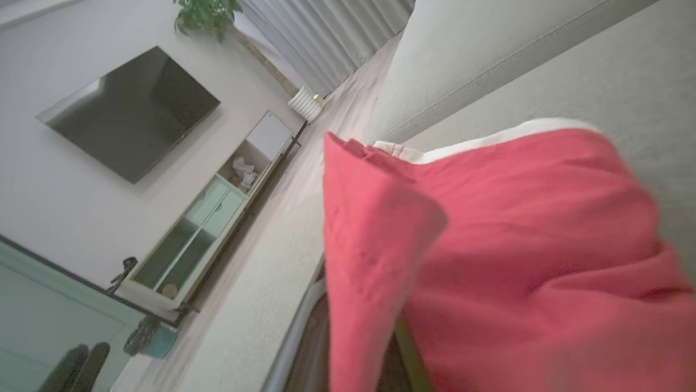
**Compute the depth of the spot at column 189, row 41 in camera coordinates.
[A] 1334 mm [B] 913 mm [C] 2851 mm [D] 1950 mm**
C

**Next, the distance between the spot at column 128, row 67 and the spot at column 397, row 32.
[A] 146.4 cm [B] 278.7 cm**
B

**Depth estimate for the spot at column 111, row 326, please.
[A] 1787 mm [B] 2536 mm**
A

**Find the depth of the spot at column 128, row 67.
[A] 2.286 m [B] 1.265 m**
A

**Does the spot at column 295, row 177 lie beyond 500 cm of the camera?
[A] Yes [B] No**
B

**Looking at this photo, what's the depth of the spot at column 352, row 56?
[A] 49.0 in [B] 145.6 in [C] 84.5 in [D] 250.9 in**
B

